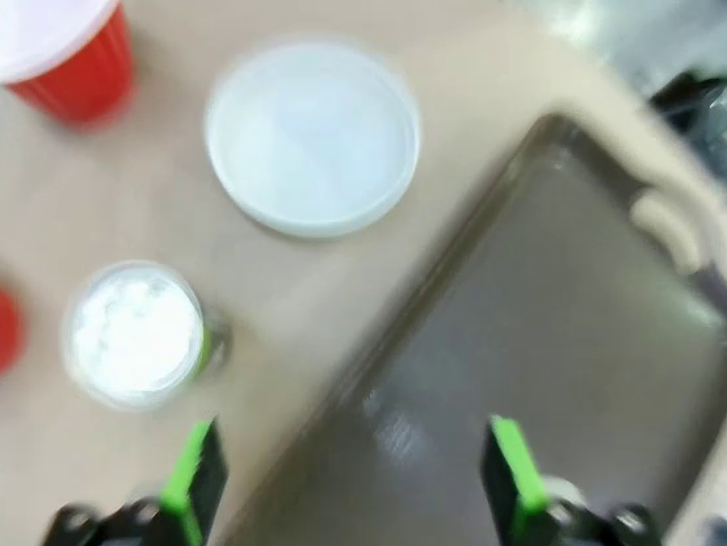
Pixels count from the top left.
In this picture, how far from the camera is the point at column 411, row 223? Its depth is about 29.7 cm.
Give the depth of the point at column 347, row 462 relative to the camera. Its depth is about 26.9 cm.
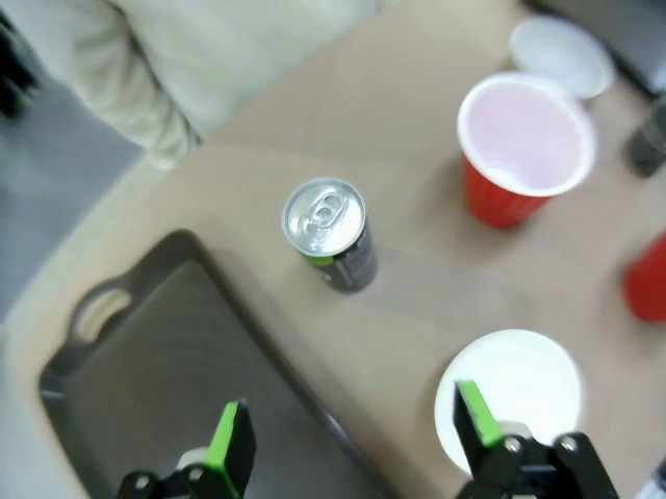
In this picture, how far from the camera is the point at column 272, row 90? Its depth is about 36.7 cm.
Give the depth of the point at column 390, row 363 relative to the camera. Its depth is about 29.6 cm.
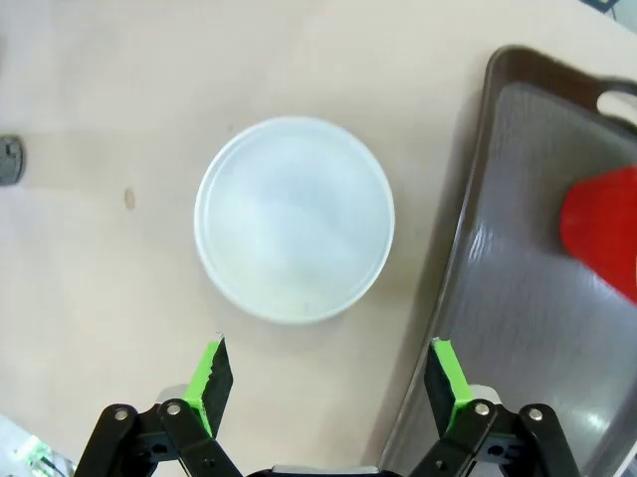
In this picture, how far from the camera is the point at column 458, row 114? Its depth is about 22.2 cm.
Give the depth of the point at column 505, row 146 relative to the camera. Its depth is about 22.1 cm.
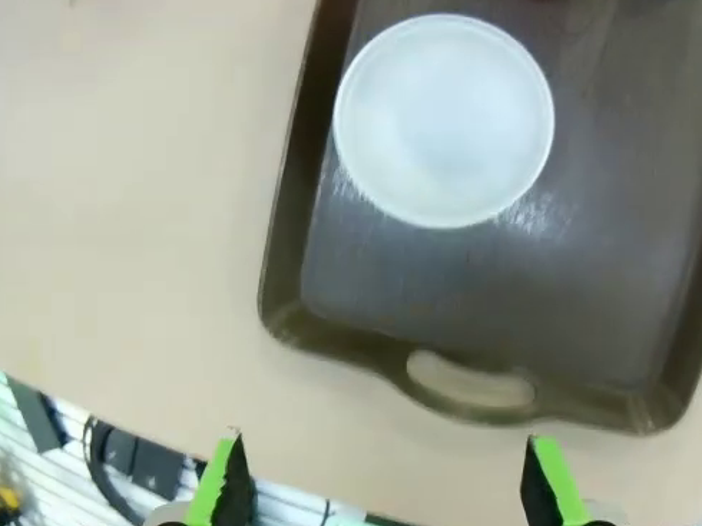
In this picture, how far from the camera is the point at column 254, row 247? Its depth is about 35.0 cm.
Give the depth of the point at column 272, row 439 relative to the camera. Its depth is about 36.8 cm.
